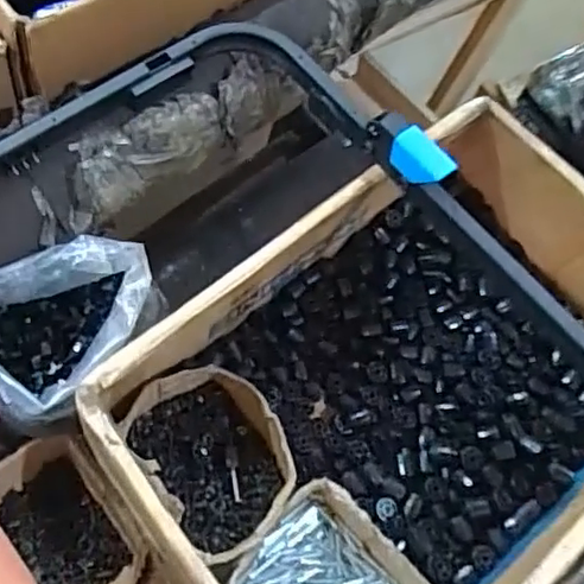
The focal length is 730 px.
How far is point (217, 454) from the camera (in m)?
0.67
